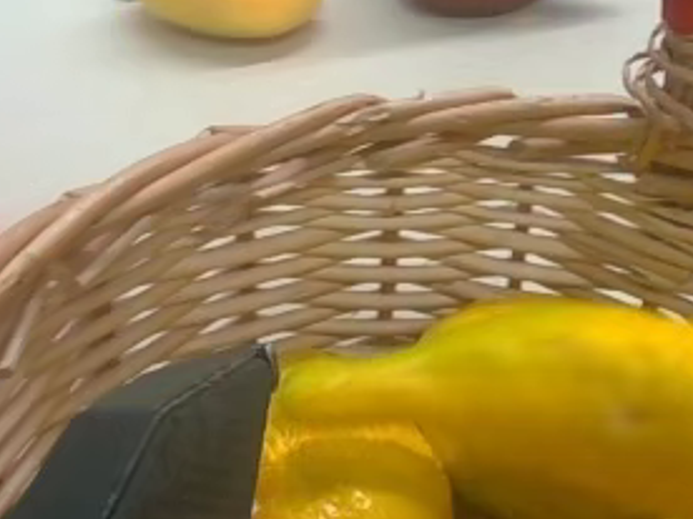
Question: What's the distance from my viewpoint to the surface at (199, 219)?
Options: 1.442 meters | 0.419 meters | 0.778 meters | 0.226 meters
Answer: 0.226 meters

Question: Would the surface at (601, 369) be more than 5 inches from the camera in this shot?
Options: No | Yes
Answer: Yes

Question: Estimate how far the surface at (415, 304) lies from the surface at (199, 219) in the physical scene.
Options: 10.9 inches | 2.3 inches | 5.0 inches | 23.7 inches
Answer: 2.3 inches

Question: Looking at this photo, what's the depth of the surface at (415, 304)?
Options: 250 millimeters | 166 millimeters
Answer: 250 millimeters

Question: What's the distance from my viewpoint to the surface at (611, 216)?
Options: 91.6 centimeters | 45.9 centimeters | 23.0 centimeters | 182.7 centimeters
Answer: 23.0 centimeters

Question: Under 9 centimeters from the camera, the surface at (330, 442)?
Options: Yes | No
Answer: No

